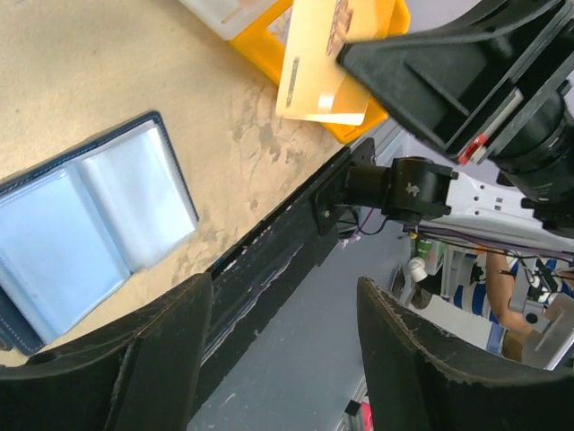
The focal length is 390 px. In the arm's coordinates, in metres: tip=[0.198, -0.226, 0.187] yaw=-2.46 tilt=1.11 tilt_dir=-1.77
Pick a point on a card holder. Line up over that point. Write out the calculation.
Card holder: pixel (45, 241)
Spot straight below the gripper: (58, 221)
Error right in the image ≈ -0.009 m
Error up in the image ≈ -0.012 m
Image right, in the arm's axes = (cos(yaw), sin(yaw)) = (cos(-2.46), sin(-2.46)) = (-0.777, -0.630)
Image up, in the arm's axes = (-sin(yaw), cos(yaw)) = (0.630, -0.777)
Move = error right * image right + error up * image up = -0.009 * (-0.777, -0.630) + (-0.012) * (0.630, -0.777) = (-0.001, 0.015) m
Target = tip + move = (0.198, -0.226) + (-0.001, 0.015) = (0.197, -0.211) m
Length of the move = sqrt((-0.001)^2 + 0.015^2) = 0.015 m
Lined up before moving (within 0.02 m)? 0.015 < 0.02, so yes
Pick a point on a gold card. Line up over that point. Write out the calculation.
Gold card: pixel (322, 96)
Spot straight below the gripper: (58, 221)
Error right in the image ≈ 0.078 m
Error up in the image ≈ 0.073 m
Image right, in the arm's axes = (cos(yaw), sin(yaw)) = (cos(-2.46), sin(-2.46)) = (-0.777, -0.630)
Image up, in the arm's axes = (-sin(yaw), cos(yaw)) = (0.630, -0.777)
Move = error right * image right + error up * image up = 0.078 * (-0.777, -0.630) + 0.073 * (0.630, -0.777) = (-0.015, -0.106) m
Target = tip + move = (0.198, -0.226) + (-0.015, -0.106) = (0.183, -0.332) m
Length of the move = sqrt((-0.015)^2 + (-0.106)^2) = 0.107 m
Lined up before moving (within 0.02 m)? 0.107 >= 0.02, so no
